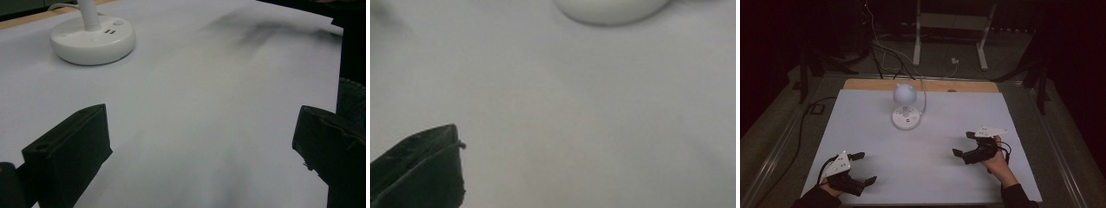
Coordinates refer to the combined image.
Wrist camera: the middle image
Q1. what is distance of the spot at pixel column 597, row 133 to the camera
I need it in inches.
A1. 9

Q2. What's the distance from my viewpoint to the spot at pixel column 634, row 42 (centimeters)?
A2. 28

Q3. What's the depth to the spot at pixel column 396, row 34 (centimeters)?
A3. 35

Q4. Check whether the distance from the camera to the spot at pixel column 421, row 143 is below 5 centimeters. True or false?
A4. False.

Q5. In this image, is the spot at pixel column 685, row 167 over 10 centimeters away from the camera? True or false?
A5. True.

